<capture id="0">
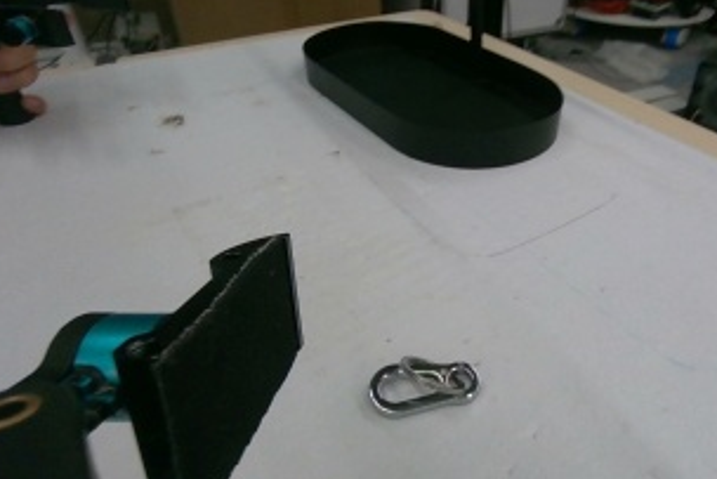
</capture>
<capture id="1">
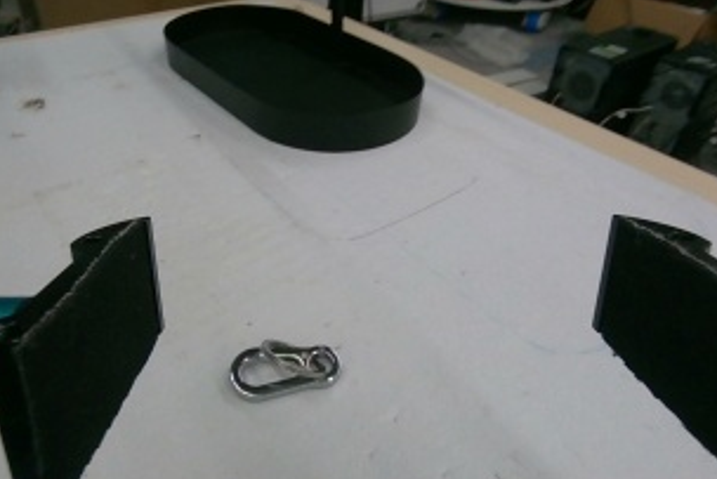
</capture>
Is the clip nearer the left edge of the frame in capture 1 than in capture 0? yes
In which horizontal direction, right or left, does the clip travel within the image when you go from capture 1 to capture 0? right
